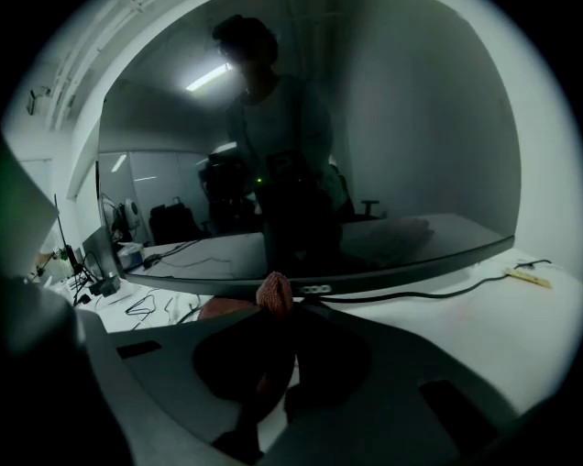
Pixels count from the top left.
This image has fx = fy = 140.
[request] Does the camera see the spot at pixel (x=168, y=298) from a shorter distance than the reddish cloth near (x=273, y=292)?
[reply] no
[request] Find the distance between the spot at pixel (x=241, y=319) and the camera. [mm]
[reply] 73mm
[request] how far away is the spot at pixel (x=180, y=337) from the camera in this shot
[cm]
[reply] 4.5cm
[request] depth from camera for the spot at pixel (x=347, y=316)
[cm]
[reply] 8.0cm
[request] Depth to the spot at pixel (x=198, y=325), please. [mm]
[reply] 57mm
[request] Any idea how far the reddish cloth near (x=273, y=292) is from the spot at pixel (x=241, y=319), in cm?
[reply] 2.9cm
